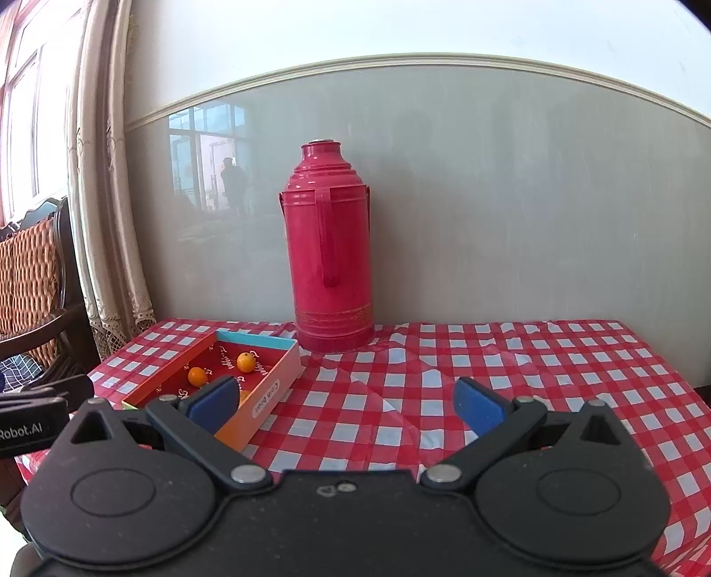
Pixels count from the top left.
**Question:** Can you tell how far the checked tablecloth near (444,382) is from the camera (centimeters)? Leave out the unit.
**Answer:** 46.5

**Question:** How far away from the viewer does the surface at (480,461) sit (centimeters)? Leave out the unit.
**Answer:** 5.9

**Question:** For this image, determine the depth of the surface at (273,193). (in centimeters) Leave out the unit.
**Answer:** 66.5

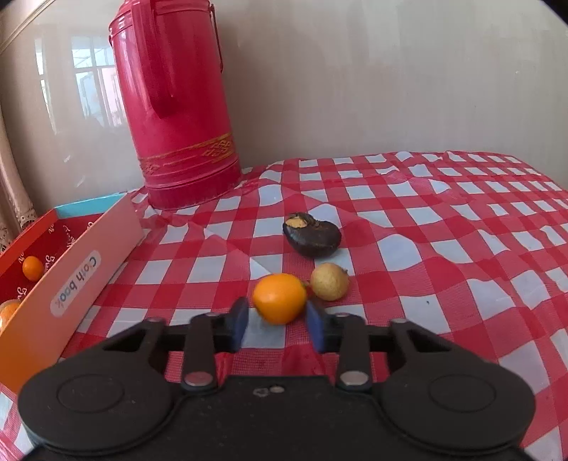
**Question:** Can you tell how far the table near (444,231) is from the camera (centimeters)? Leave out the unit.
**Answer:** 21.8

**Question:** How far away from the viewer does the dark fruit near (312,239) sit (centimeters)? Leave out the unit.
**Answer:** 20.1

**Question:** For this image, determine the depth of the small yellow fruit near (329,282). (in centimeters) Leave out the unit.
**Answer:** 16.2

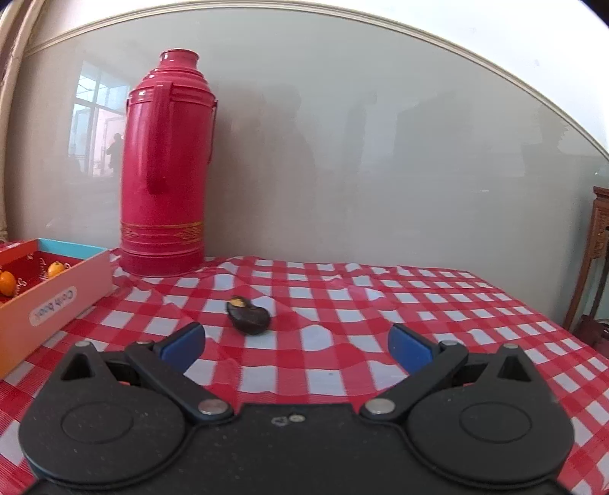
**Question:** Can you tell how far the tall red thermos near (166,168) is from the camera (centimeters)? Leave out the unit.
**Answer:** 34.7

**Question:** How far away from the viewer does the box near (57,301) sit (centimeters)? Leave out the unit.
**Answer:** 20.8

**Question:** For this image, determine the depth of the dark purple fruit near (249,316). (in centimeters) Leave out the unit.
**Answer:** 27.3

